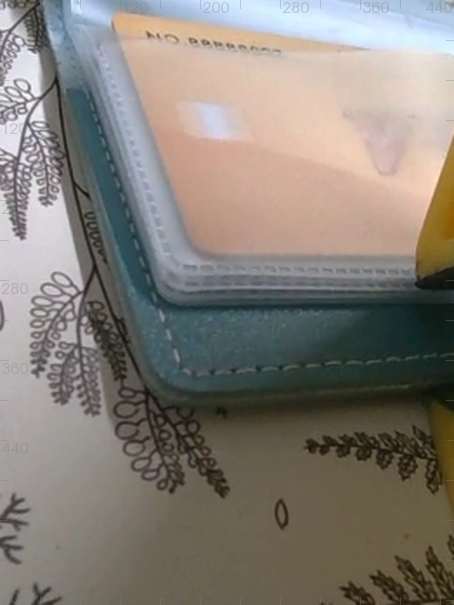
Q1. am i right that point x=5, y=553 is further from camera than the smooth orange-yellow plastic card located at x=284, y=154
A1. no

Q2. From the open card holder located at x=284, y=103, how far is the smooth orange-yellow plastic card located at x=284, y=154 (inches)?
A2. 0.6 inches

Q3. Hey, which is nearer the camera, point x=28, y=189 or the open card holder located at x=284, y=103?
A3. point x=28, y=189

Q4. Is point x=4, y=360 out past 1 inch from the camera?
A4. yes

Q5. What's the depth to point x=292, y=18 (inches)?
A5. 5.6 inches

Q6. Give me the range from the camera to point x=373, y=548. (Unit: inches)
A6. 2.9 inches

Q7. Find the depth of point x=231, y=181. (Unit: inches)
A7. 3.7 inches

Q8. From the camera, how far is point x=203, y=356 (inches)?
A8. 3.0 inches

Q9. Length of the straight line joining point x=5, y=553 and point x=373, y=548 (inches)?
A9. 1.5 inches

